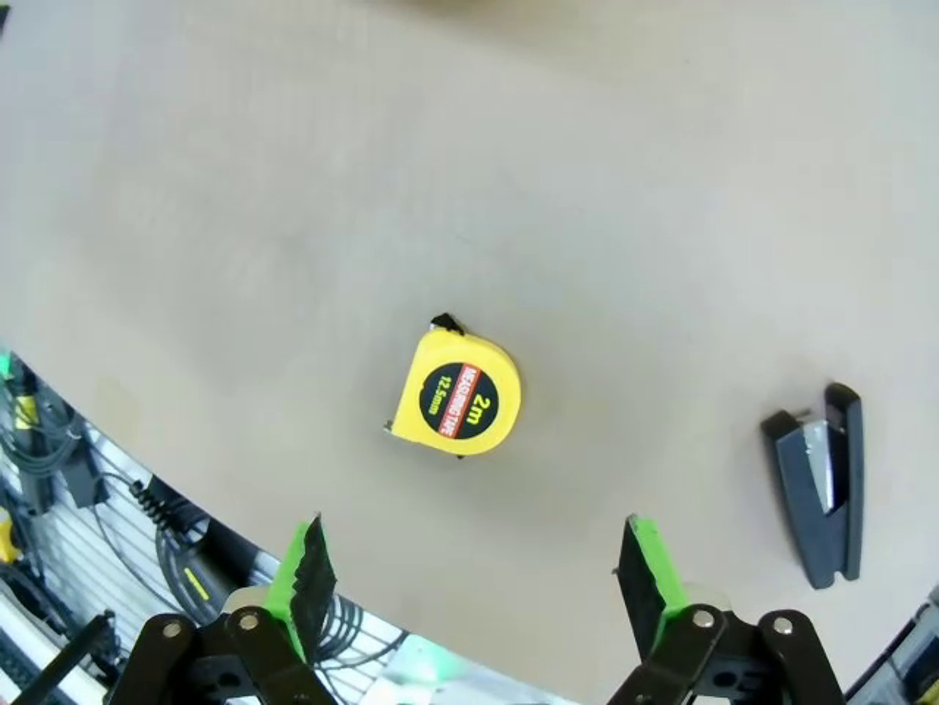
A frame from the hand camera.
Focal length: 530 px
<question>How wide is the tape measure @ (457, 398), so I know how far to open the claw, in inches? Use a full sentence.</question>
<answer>Width-wise, the tape measure @ (457, 398) comes in at 2.2 inches.</answer>
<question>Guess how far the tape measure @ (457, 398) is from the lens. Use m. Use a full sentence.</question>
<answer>The tape measure @ (457, 398) is at a depth of 0.257 metres.</answer>
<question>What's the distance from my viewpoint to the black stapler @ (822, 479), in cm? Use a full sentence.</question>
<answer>From where the picture was taken, the black stapler @ (822, 479) is about 23.9 centimetres away.</answer>
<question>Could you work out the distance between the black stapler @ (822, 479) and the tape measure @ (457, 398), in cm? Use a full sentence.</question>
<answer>The distance separating the black stapler @ (822, 479) and the tape measure @ (457, 398) is roughly 20.2 centimetres.</answer>
